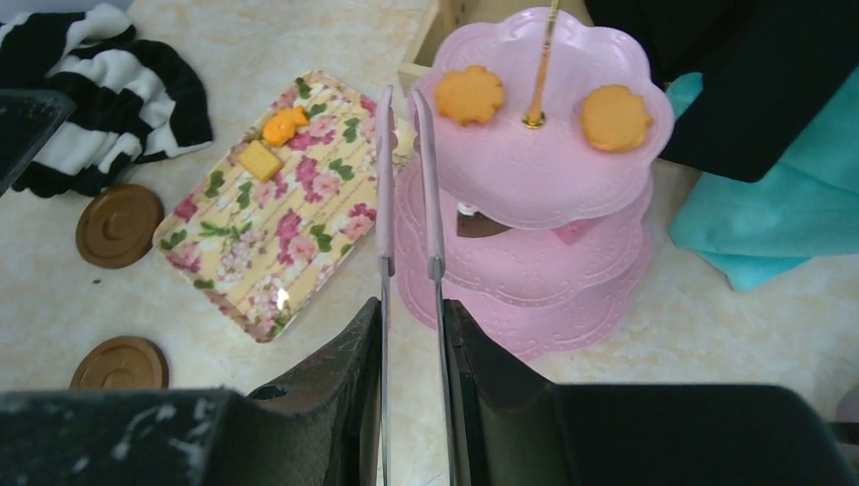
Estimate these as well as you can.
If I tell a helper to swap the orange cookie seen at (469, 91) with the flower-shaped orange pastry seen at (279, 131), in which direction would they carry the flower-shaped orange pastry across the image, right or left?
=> Right
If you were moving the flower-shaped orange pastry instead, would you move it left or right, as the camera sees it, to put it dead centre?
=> Right
